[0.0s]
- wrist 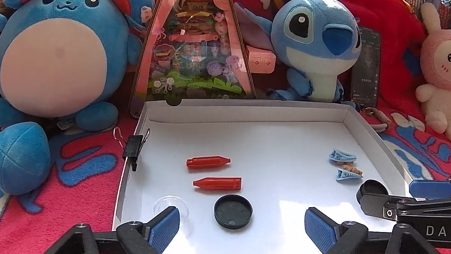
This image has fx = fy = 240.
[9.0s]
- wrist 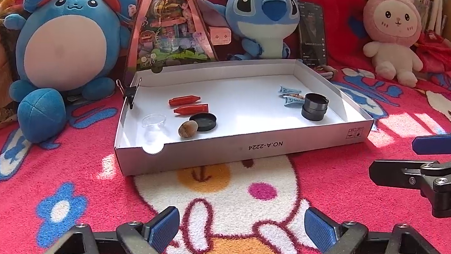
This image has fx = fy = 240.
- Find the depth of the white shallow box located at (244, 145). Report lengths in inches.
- 9.3 inches
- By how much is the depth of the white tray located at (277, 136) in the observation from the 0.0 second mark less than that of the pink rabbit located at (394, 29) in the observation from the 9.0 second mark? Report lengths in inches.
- 5.7 inches
